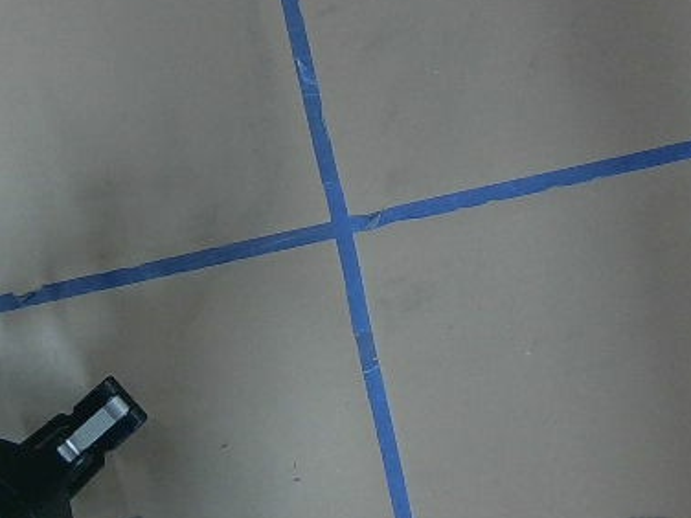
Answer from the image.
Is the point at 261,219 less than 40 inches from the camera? yes
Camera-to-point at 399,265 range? 19.4 inches
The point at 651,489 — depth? 20.5 inches
